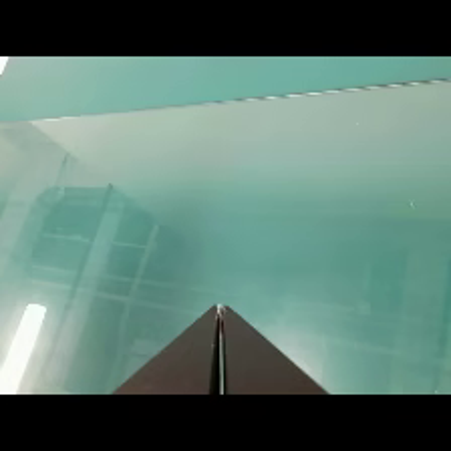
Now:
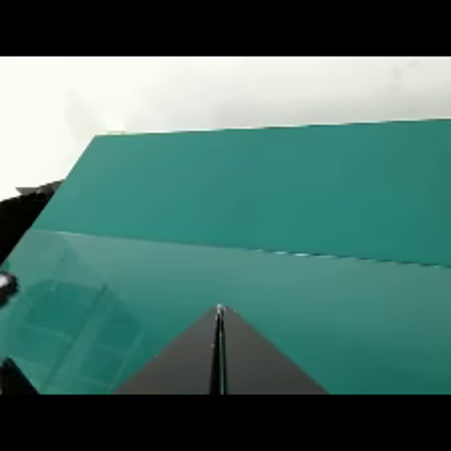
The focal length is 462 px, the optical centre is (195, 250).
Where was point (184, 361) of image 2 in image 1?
on the gripper
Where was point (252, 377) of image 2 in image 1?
on the gripper
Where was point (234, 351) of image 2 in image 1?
on the gripper
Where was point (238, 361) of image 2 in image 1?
on the gripper
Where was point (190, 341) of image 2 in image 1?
on the gripper
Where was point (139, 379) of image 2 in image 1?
on the gripper
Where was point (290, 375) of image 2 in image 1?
on the gripper
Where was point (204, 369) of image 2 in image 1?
on the gripper
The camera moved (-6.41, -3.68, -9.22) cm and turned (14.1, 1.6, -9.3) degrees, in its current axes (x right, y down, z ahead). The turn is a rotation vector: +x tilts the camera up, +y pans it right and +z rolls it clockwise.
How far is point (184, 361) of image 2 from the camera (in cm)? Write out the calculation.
Match in image 1: it moves with the camera, so can't triangulate
Depth ~ 12.0 cm
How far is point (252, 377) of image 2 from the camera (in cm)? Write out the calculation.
Match in image 1: it moves with the camera, so can't triangulate
Depth ~ 11.0 cm
